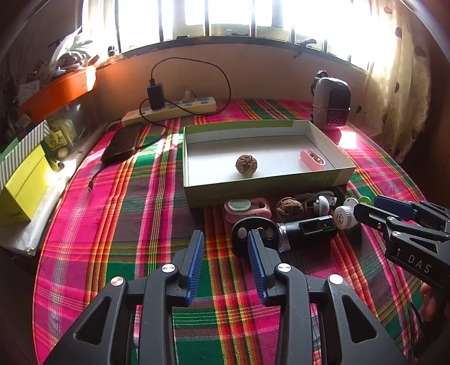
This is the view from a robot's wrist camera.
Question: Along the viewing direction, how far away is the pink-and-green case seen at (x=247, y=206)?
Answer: 169 millimeters.

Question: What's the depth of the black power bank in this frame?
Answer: 296 millimeters.

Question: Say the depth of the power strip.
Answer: 388 millimeters.

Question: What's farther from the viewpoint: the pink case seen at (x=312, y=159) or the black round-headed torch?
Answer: The pink case.

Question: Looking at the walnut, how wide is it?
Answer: 28 millimeters.

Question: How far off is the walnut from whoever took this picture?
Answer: 218 millimeters.

